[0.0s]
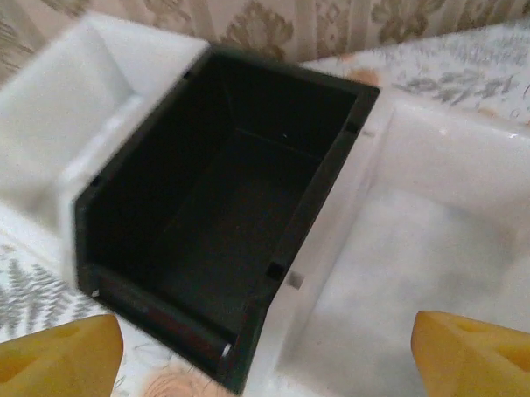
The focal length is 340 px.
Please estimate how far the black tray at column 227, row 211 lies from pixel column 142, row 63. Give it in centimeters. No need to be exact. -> 14 cm.
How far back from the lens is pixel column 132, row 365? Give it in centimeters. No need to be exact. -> 21 cm.
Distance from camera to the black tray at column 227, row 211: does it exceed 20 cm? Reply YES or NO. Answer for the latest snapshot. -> YES.
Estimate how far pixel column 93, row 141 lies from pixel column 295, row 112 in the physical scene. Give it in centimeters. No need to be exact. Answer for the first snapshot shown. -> 19 cm.
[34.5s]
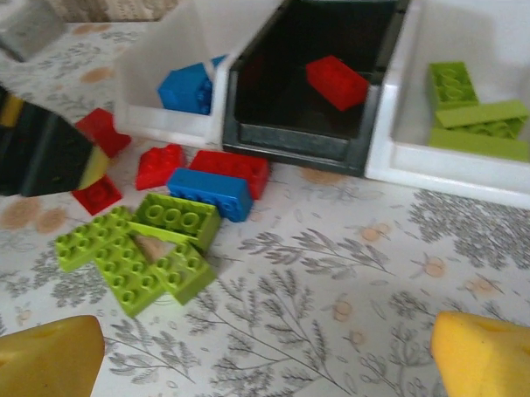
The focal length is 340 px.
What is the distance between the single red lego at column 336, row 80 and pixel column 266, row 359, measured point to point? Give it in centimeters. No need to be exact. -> 26 cm.
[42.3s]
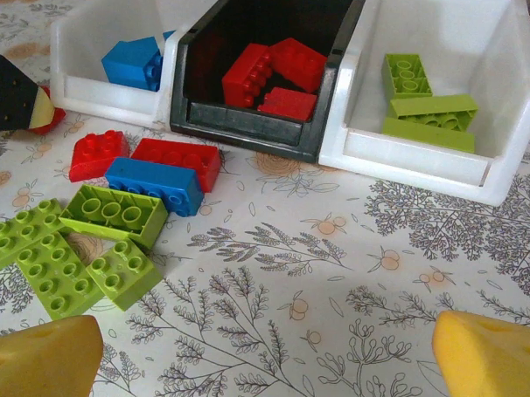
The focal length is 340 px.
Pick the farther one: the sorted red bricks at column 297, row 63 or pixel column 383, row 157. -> The sorted red bricks at column 297, row 63.
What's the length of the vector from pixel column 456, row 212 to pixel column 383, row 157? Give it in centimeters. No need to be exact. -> 7 cm.
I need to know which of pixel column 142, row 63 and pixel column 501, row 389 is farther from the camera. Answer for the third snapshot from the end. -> Pixel column 142, row 63.
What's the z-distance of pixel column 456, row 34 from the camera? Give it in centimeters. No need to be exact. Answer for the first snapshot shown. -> 32 cm.
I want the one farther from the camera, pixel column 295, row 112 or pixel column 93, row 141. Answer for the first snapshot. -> Pixel column 93, row 141.
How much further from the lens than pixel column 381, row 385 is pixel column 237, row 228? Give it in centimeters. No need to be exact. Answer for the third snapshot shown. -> 6 cm.
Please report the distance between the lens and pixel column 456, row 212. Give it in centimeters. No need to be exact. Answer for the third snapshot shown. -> 24 cm.
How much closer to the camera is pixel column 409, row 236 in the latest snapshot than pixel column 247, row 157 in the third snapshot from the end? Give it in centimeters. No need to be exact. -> 4 cm.
